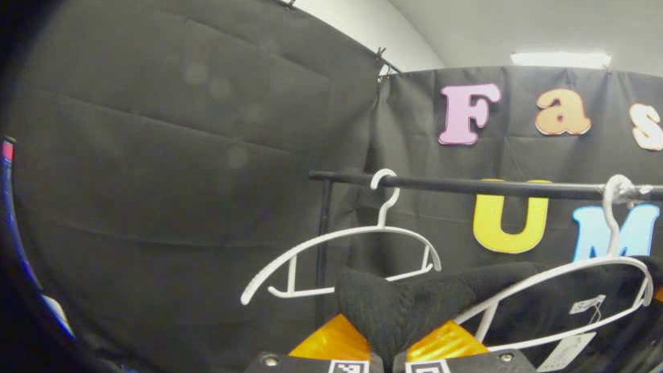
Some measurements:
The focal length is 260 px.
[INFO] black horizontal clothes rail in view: Yes
